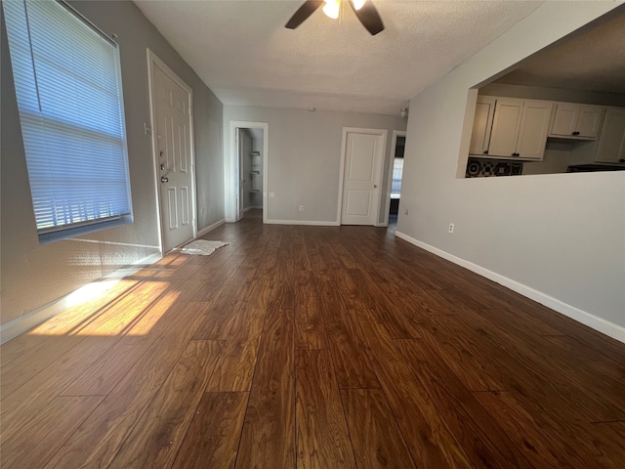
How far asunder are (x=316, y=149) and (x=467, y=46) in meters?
2.90

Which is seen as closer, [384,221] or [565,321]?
[565,321]

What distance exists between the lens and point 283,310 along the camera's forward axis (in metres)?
1.60

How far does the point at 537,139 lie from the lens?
3.22 m

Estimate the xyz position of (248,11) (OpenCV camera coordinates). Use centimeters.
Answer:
(-56, -197, 209)

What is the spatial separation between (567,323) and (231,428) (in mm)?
2132

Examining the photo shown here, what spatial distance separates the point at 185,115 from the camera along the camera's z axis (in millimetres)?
3100

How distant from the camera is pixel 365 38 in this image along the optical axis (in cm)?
239

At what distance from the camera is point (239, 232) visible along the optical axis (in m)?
4.18

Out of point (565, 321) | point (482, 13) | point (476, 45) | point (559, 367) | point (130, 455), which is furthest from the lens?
point (476, 45)

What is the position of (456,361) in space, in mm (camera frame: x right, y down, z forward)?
(723, 634, 1190)

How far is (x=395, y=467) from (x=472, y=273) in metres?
2.31

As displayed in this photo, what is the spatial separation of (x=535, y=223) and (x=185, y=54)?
404cm

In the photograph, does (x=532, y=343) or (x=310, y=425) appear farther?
(x=532, y=343)

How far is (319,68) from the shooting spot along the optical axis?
3.06m

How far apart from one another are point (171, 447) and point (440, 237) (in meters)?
3.22

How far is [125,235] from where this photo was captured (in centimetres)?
204

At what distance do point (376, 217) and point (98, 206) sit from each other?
464 centimetres

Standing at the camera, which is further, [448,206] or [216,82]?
[216,82]

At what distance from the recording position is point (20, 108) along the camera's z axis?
1227 mm

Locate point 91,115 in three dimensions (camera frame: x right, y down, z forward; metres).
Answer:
(-1.57, -0.84, 1.68)

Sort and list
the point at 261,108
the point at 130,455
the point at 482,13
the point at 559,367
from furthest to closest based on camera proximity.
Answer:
the point at 261,108 → the point at 482,13 → the point at 559,367 → the point at 130,455

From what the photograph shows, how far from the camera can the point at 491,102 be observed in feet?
10.1
